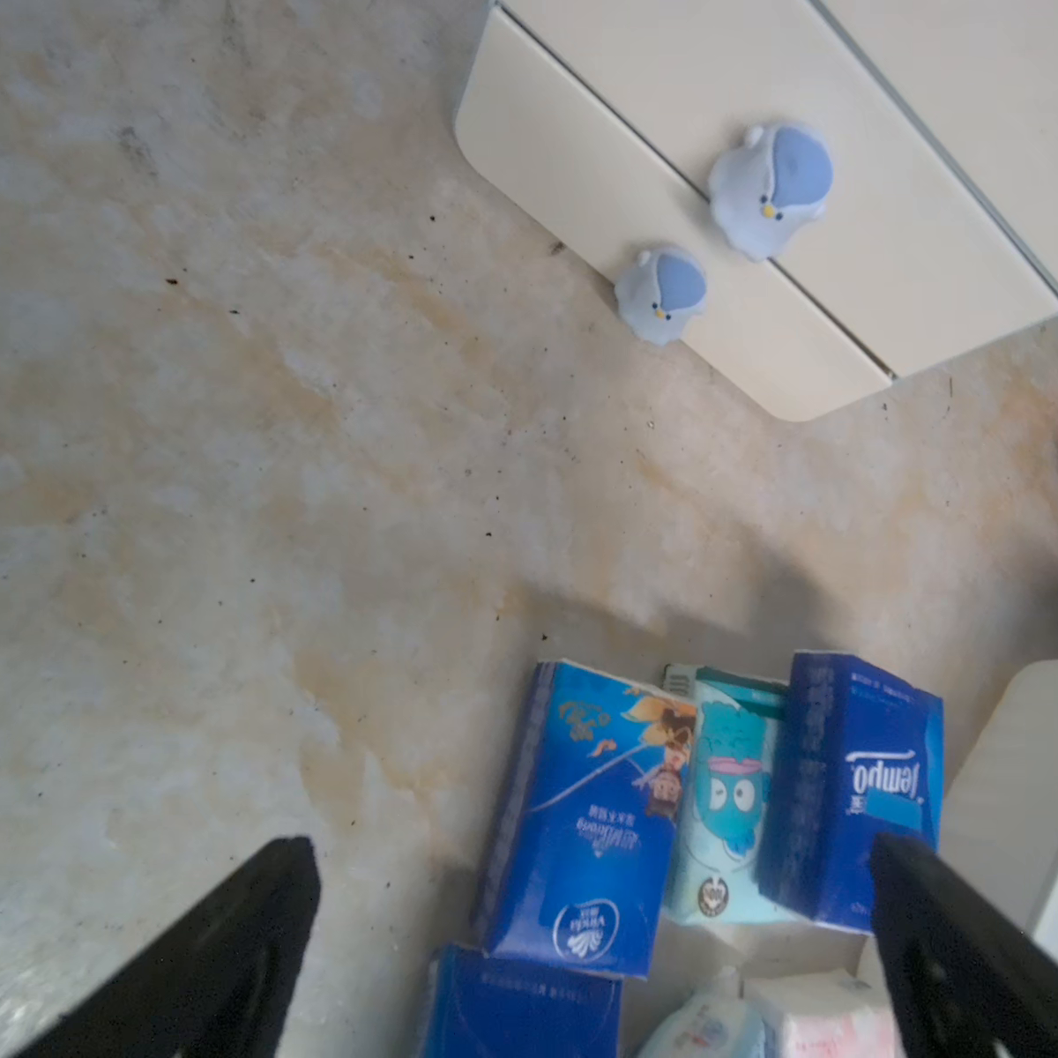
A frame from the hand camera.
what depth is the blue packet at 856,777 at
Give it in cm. The depth is 17.7 centimetres.
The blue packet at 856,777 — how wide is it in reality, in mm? About 54 millimetres.
